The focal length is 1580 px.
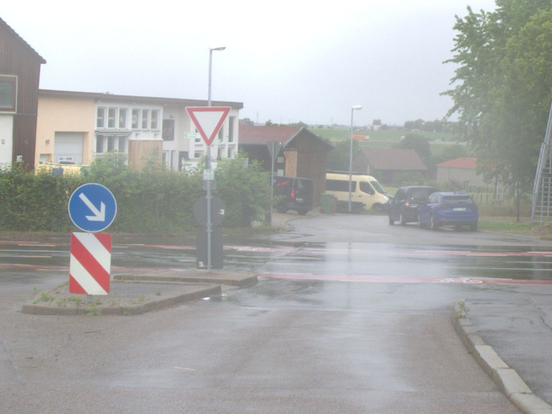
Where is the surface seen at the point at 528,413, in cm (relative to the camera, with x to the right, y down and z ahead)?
(178, 144, 1118)

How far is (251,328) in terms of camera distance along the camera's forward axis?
17114 millimetres

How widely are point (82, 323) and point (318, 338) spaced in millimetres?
2727

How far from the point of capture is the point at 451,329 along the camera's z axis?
17727 millimetres

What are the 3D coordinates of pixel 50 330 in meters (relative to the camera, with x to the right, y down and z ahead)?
(-2.36, 1.27, 16.47)

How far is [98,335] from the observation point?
15819 mm

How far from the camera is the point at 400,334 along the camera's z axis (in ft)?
55.5

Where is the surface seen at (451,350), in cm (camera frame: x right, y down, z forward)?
(166, 135, 1509)

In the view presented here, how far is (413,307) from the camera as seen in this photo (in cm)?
2135

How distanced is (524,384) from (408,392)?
37.7 inches

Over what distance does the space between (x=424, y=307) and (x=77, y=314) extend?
494cm

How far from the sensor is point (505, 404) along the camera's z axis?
11580mm

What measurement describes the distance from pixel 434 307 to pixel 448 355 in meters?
6.63

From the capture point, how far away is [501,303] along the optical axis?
770 inches

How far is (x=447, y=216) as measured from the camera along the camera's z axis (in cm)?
6157

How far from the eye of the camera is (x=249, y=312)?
63.4 feet
